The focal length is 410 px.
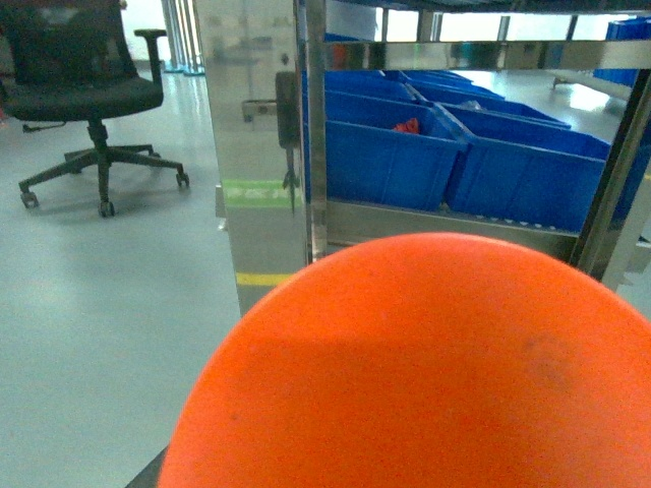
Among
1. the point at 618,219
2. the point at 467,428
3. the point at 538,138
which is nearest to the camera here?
the point at 467,428

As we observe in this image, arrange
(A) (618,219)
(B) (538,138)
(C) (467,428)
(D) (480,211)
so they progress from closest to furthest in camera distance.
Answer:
(C) (467,428) < (A) (618,219) < (D) (480,211) < (B) (538,138)

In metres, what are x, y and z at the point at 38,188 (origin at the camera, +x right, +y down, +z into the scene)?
(-1.292, -0.281, 1.761)

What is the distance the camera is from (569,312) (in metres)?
0.070

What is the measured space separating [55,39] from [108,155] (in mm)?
464

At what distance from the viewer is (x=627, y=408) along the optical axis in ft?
0.213

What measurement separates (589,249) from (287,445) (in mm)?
939

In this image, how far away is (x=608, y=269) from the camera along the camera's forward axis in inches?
31.34

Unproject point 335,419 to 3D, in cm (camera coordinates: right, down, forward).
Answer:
(0.0, 2.7, 6.6)

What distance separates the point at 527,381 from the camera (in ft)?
0.218

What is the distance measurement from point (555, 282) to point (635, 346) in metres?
0.016

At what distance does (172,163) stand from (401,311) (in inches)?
74.41

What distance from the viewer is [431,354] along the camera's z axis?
6.8cm

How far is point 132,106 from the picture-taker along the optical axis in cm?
145.7

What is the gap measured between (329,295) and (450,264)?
23 mm

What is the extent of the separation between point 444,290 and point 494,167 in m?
0.880

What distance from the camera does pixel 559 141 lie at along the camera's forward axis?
1168 mm

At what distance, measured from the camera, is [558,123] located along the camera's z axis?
1249mm

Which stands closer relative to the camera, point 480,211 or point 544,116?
point 480,211

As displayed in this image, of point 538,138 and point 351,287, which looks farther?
point 538,138

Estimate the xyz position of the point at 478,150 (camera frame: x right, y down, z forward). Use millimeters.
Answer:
(298, -212, 843)

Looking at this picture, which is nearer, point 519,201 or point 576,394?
point 576,394

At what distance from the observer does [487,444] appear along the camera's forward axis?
6.4 centimetres
